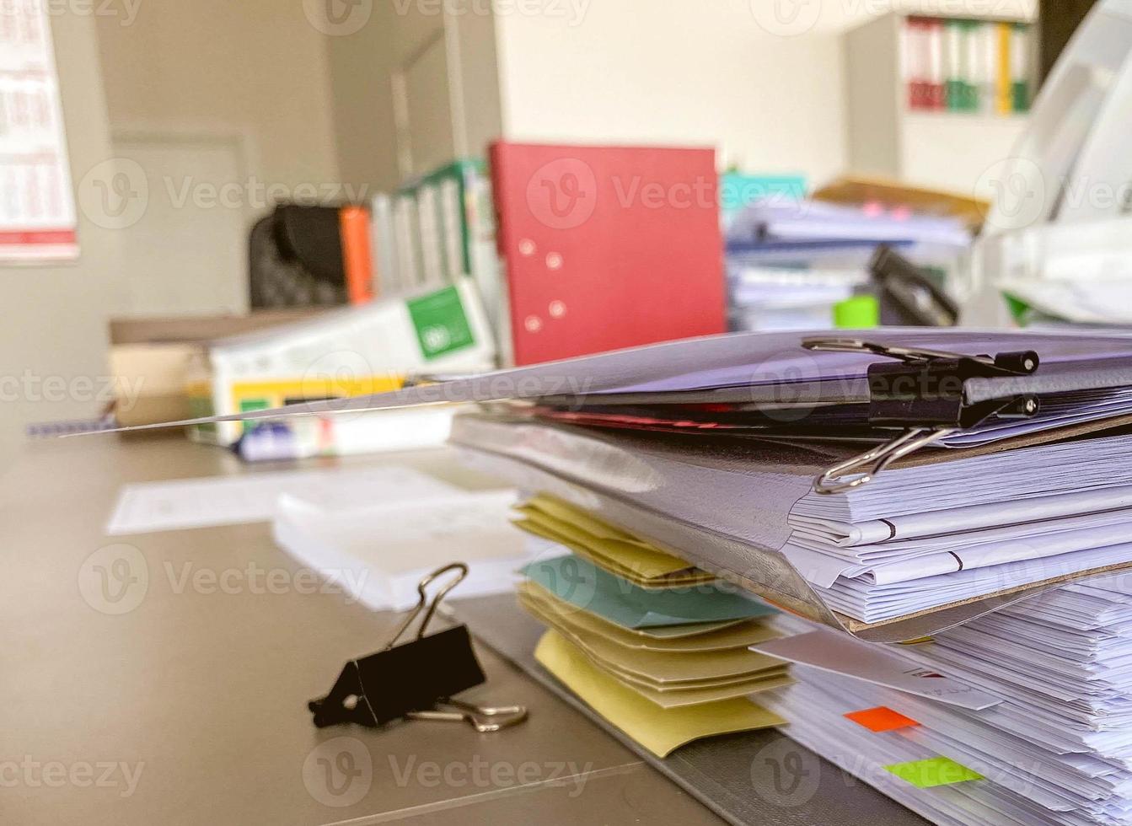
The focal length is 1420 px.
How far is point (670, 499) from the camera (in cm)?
37.9
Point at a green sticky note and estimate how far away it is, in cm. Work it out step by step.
Position in the image: (640, 600)
Opposite edges: (524, 575), (773, 614)
Size in pixels = sqrt((773 - 524)^2 + (614 - 575)^2) = 252 px
True size ≈ 7.3 cm
Distance = focal length * true size / size in pixels = 1420 * 7.3 / 252 = 41.1 cm
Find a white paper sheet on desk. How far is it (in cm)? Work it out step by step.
Position in the image: (258, 496)
Opposite edges: (112, 516), (452, 485)
Size in pixels = sqrt((452 - 112)^2 + (516 - 485)^2) = 341 px
True size ≈ 21.0 cm
Distance = focal length * true size / size in pixels = 1420 * 21.0 / 341 = 87.4 cm
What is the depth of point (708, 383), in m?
0.377
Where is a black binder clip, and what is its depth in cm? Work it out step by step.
Position in the image: (921, 402)
Opposite edges: (815, 479), (1037, 359)
Size in pixels = sqrt((1037 - 815)^2 + (479 - 359)^2) = 252 px
True size ≈ 5.7 cm
Distance = focal length * true size / size in pixels = 1420 * 5.7 / 252 = 32.1 cm
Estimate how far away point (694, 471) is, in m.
0.373
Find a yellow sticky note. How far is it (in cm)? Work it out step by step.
Position in the image: (643, 710)
Opposite edges: (534, 657), (784, 724)
Size in pixels = sqrt((784 - 534)^2 + (724 - 657)^2) = 259 px
True size ≈ 7.1 cm
Distance = focal length * true size / size in pixels = 1420 * 7.1 / 259 = 38.9 cm
